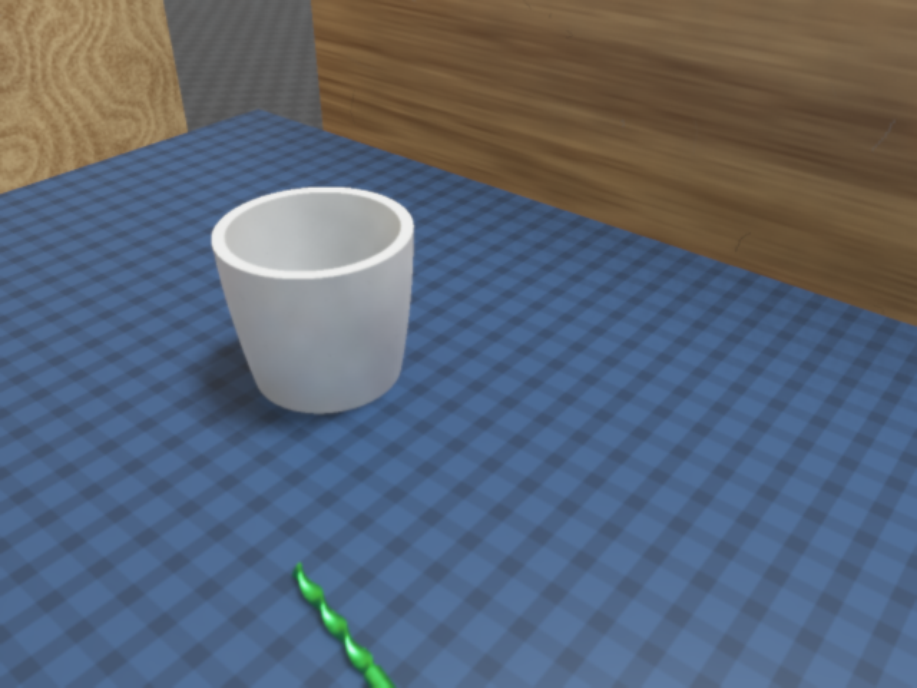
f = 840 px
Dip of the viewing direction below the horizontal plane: 35 degrees
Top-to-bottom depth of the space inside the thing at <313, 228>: 5 cm
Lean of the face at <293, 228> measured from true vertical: 3 degrees
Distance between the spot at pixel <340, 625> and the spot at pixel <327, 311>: 8 cm
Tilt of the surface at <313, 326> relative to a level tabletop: 85 degrees
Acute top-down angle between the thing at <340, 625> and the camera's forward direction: 36 degrees
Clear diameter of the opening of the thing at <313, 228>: 5 cm
